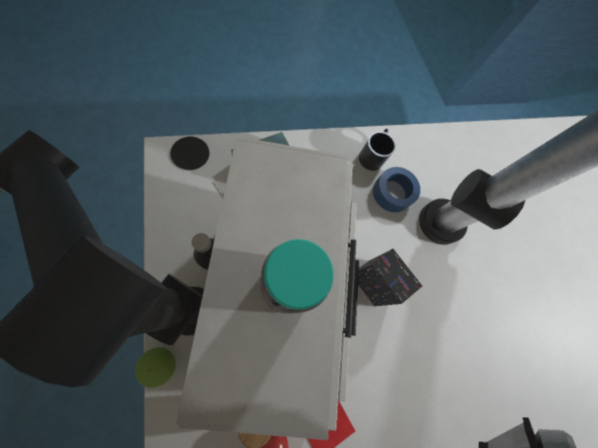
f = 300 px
the box seen at column 388, row 280 z distance from camera - 605 millimetres.
the mug seen at column 379, row 147 z-depth - 853 millimetres.
which nearer the surface at column 366, row 245 vs the surface at column 9, row 315 - The surface at column 9, row 315.
more distant: the jar seen at column 296, row 276 or the surface at column 31, row 147 - The surface at column 31, row 147.
